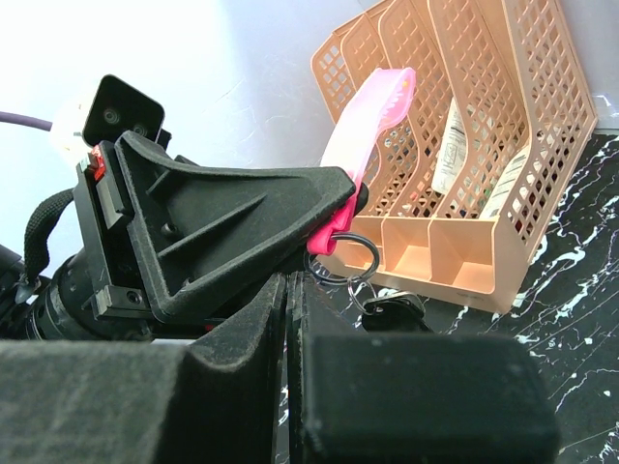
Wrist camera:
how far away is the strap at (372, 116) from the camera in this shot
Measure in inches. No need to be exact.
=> 6
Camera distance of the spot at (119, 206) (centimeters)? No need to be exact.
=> 16
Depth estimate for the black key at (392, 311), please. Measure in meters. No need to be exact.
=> 0.16
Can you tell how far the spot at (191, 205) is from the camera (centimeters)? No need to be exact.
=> 17
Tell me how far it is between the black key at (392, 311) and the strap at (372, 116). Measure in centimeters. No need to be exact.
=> 8
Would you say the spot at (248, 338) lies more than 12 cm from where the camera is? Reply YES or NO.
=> NO.
